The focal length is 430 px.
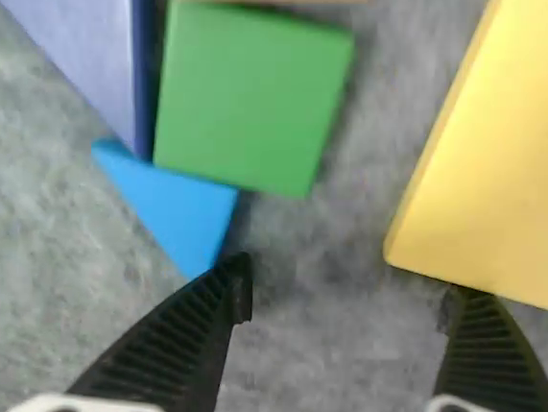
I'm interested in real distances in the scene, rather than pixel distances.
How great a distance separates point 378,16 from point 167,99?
47 mm

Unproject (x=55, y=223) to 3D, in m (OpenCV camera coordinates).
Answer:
(-0.060, 0.005, 0.120)

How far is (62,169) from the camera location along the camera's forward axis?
0.368ft

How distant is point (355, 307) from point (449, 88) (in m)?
0.064

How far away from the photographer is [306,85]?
0.089 m

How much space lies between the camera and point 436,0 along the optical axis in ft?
0.280

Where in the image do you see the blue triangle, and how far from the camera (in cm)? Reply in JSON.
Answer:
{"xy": [175, 206], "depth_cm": 10.6}

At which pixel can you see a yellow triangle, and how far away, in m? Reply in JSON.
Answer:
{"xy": [500, 180], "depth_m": 0.099}

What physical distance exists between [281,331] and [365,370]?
29 millimetres

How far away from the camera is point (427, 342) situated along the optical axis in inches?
5.00

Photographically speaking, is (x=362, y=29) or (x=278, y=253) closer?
(x=362, y=29)

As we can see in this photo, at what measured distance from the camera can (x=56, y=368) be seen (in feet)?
0.485

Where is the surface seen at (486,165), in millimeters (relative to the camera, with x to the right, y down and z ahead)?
(48, -9, 97)

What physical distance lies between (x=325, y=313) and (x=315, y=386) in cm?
3.1

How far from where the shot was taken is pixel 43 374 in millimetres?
150

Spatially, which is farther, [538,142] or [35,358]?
[35,358]

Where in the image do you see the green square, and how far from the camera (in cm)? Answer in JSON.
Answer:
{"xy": [251, 93], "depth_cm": 9.1}

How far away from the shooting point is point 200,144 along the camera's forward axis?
9.7 centimetres

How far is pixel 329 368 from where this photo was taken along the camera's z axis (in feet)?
0.447

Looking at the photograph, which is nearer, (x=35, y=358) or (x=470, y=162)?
(x=470, y=162)
